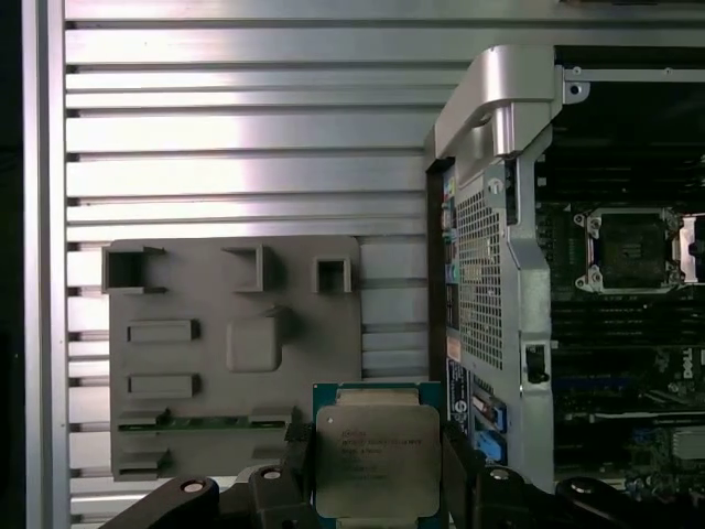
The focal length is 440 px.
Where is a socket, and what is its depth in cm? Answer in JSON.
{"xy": [629, 248], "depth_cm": 38.0}
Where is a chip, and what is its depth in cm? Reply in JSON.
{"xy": [378, 463], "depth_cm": 14.8}
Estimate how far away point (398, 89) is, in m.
0.40
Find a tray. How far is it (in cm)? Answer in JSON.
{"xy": [231, 352], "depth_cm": 24.4}
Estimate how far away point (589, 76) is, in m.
0.23
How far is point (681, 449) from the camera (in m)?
0.38
